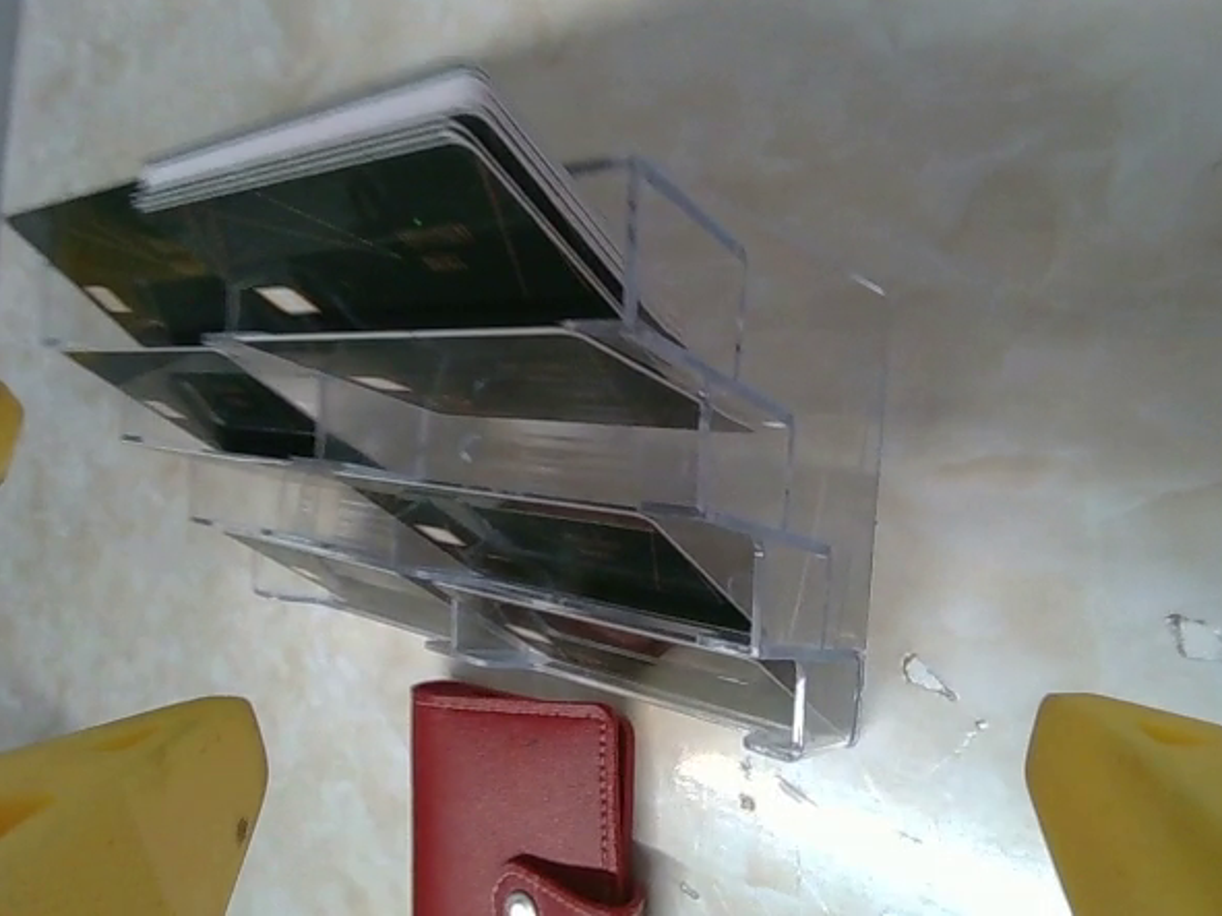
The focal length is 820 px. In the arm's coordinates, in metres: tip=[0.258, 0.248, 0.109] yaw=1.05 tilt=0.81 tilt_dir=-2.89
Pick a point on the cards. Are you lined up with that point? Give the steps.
Cards: pixel (373, 245)
Where the gripper would land if it went straight down: (923, 626)
Error right in the image ≈ -0.049 m
Error up in the image ≈ 0.067 m
Image right, in the arm's axes = (cos(yaw), sin(yaw)) = (cos(1.05), sin(1.05)) = (0.498, 0.867)
Image up, in the arm's axes = (-sin(yaw), cos(yaw)) = (-0.867, 0.498)
Move = error right × image right + error up × image up = -0.049 × (0.498, 0.867) + 0.067 × (-0.867, 0.498) = (-0.082, -0.009) m
Target = tip + move = (0.258, 0.248) + (-0.082, -0.009) = (0.176, 0.239) m
Distance to move = √((-0.082)² + (-0.009)²) = 0.082 m
Lined up (within 0.02 m)? 0.082 ≥ 0.02, so no
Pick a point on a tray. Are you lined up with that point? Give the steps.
Tray: pixel (807, 544)
Where the gripper would land if it went straight down: (923, 626)
Error right in the image ≈ -0.024 m
Error up in the image ≈ 0.017 m
Image right, in the arm's axes = (cos(yaw), sin(yaw)) = (cos(1.05), sin(1.05)) = (0.498, 0.867)
Image up, in the arm's axes = (-sin(yaw), cos(yaw)) = (-0.867, 0.498)
Move = error right × image right + error up × image up = -0.024 × (0.498, 0.867) + 0.017 × (-0.867, 0.498) = (-0.027, -0.012) m
Target = tip + move = (0.258, 0.248) + (-0.027, -0.012) = (0.231, 0.236) m
Distance to move = √((-0.027)² + (-0.012)²) = 0.030 m
Lined up (within 0.02 m)? 0.030 ≥ 0.02, so no
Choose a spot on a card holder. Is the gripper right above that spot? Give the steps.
Card holder: pixel (522, 792)
Where the gripper would land if it went straight down: (923, 626)
Error right in the image ≈ -0.105 m
Error up in the image ≈ -0.051 m
Image right, in the arm's axes = (cos(yaw), sin(yaw)) = (cos(1.05), sin(1.05)) = (0.498, 0.867)
Image up, in the arm's axes = (-sin(yaw), cos(yaw)) = (-0.867, 0.498)
Move = error right × image right + error up × image up = -0.105 × (0.498, 0.867) + (-0.051) × (-0.867, 0.498) = (-0.008, -0.116) m
Target = tip + move = (0.258, 0.248) + (-0.008, -0.116) = (0.250, 0.132) m
Distance to move = √((-0.008)² + (-0.116)²) = 0.116 m
Lined up (within 0.02 m)? 0.116 ≥ 0.02, so no
